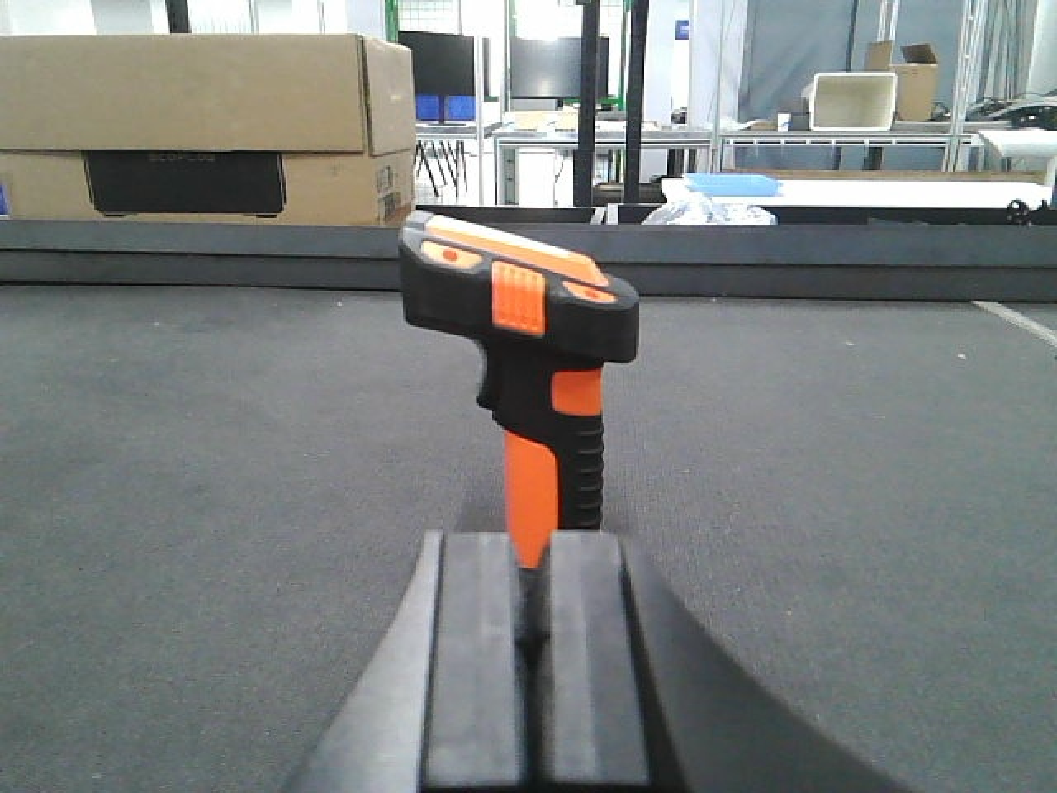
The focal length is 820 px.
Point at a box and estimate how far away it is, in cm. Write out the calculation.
Location: (134, 128)
Edge pixels: (208, 35), (208, 220)
Size in the image = 220 - 35 = 185 px
Real size ~ 21.8 cm
Depth = focal length * real size / size in the image = 820 * 21.8 / 185 = 96.6 cm
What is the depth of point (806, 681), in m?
0.35
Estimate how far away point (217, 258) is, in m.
1.03
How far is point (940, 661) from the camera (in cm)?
35.6
